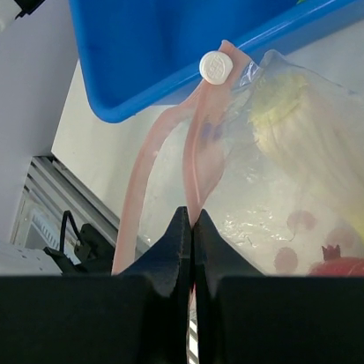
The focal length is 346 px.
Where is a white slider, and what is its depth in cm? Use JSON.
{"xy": [217, 65], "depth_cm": 17.2}
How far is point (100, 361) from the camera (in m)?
0.029
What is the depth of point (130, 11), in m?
0.462
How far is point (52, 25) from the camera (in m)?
0.592
